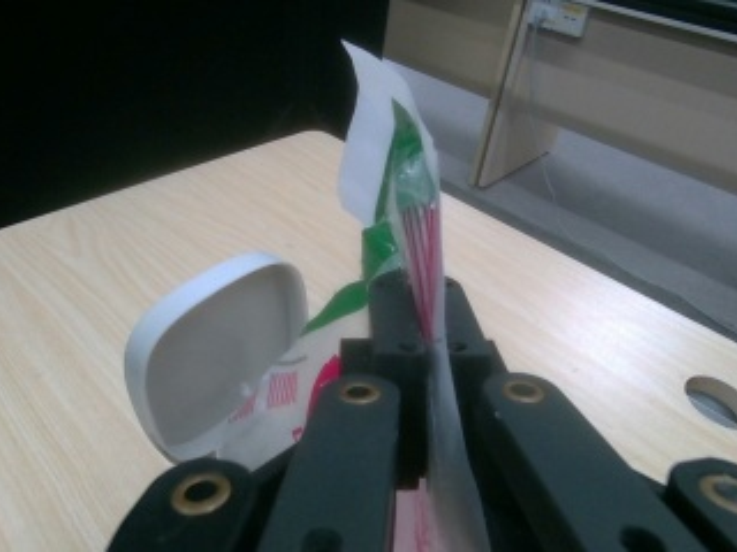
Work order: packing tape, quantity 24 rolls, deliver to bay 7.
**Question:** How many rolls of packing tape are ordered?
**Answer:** 24 rolls.

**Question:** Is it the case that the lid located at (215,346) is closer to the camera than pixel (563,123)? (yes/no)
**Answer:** Yes.

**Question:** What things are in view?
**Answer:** A dark gripper, plastic packaging with green and pink print, a white rounded container or lid, a wooden table, and a power outlet in the background.

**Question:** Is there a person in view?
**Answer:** No, nobody is visible.

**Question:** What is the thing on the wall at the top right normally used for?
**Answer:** Plugging in electrical devices.

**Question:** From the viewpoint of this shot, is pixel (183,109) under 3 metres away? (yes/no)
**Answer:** Yes.

